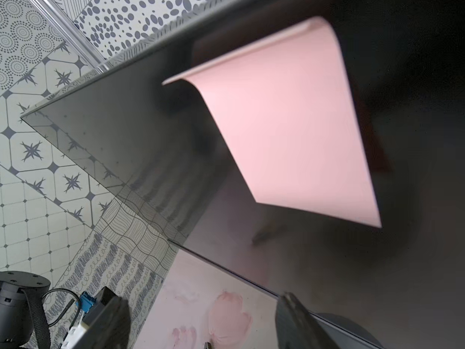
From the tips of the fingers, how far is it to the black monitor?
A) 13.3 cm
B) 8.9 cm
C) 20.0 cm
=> B
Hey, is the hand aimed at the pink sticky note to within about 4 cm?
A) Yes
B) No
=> B
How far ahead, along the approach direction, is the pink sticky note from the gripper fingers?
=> 1.6 cm.
